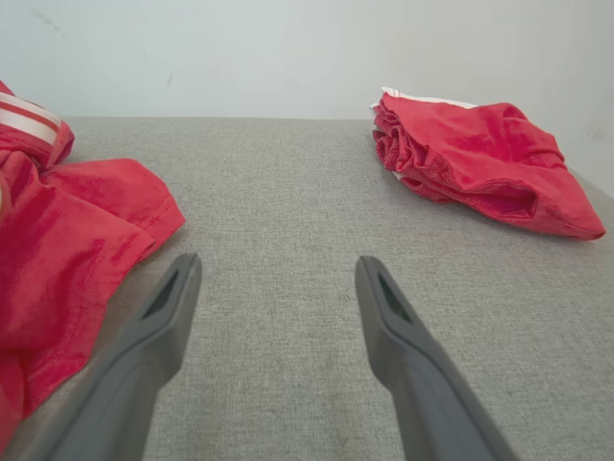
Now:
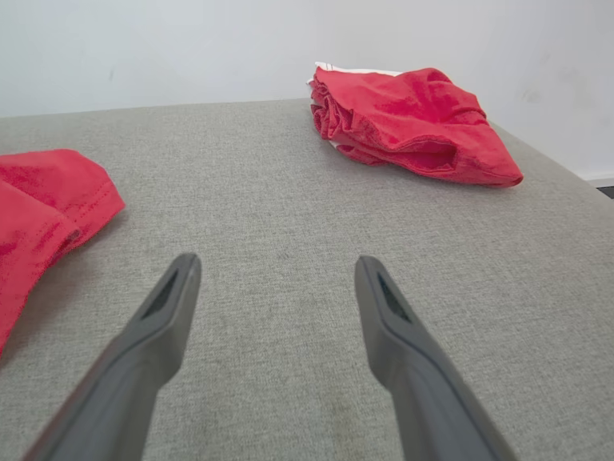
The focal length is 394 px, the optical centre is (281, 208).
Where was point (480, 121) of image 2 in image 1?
[558, 164]
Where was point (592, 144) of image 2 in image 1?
out of view
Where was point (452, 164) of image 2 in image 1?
[529, 211]
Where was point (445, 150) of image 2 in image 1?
[522, 195]
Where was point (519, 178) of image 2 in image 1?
[601, 233]
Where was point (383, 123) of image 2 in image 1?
[457, 161]
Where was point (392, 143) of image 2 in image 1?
[466, 183]
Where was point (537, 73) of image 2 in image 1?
[606, 109]
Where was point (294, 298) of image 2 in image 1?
[356, 347]
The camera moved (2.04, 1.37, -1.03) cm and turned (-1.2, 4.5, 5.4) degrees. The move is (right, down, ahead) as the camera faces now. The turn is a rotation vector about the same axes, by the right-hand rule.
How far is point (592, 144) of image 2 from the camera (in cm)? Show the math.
In image 1: out of view, so can't triangulate
Estimated depth ~ 83.1 cm
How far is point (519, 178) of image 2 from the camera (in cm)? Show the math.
In image 1: (601, 233)
Lens distortion: too large to triangulate
Estimated depth ~ 28.6 cm
